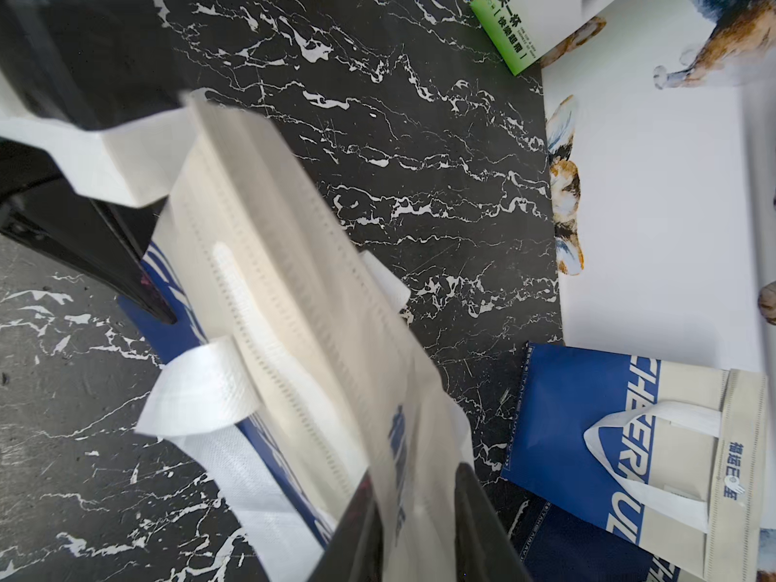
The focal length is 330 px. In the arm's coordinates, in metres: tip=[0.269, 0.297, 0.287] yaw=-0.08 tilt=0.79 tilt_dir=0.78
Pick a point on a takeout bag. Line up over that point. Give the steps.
Takeout bag: pixel (637, 445)
Going straight down, the gripper lands at: (272, 373)
Gap right in the picture ≈ 0.369 m
Gap up in the picture ≈ -0.080 m
Picture right, in the arm's axes = (cos(yaw), sin(yaw)) = (cos(-0.08), sin(-0.08)) = (0.997, -0.080)
Picture up, in the arm's axes = (-sin(yaw), cos(yaw)) = (0.080, 0.997)
Move = gap right · picture right + gap up · picture up = 0.369 · (0.997, -0.080) + (-0.080) · (0.080, 0.997) = (0.361, -0.109) m
New position = tip + move = (0.269, 0.297) + (0.361, -0.109) = (0.630, 0.188) m
Distance to move = √(0.361² + (-0.109)²) = 0.377 m
Lined up to begin with (within 0.02 m)? 0.377 ≥ 0.02, so no
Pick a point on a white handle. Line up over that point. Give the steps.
White handle: pixel (702, 419)
Going straight down, the gripper lands at: (272, 373)
Gap right in the picture ≈ 0.385 m
Gap up in the picture ≈ -0.042 m
Picture right, in the arm's axes = (cos(yaw), sin(yaw)) = (cos(-0.08), sin(-0.08)) = (0.997, -0.080)
Picture up, in the arm's axes = (-sin(yaw), cos(yaw)) = (0.080, 0.997)
Move = gap right · picture right + gap up · picture up = 0.385 · (0.997, -0.080) + (-0.042) · (0.080, 0.997) = (0.380, -0.073) m
New position = tip + move = (0.269, 0.297) + (0.380, -0.073) = (0.649, 0.224) m
Distance to move = √(0.380² + (-0.073)²) = 0.387 m
Lined up to begin with (within 0.02 m)? 0.387 ≥ 0.02, so no
